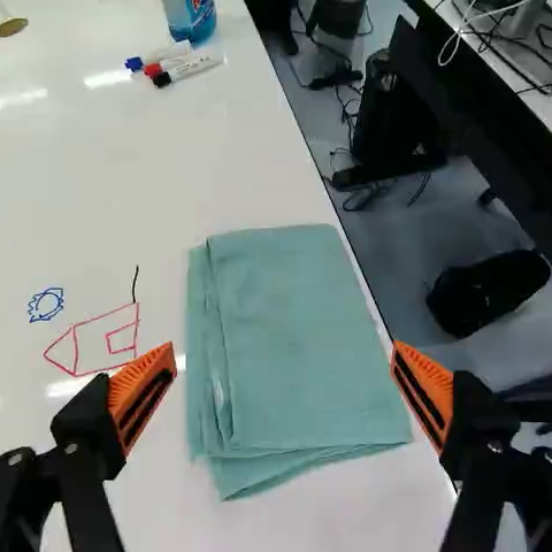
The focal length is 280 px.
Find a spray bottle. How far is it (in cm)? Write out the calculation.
Pixel: (191, 18)
Opposite edges: (168, 22), (216, 22)
Apparent span = 216 - 168 = 48 px
Physical span ≈ 8.7 cm
Distance from the camera = focal length · physical span / apparent span = 280 · 8.7 / 48 = 50.8 cm
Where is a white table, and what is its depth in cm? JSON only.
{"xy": [74, 150], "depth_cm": 40.6}
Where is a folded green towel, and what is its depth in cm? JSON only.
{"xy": [286, 299], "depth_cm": 29.3}
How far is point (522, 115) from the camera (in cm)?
45.0
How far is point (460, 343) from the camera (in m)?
1.055
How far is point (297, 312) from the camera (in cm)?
28.9
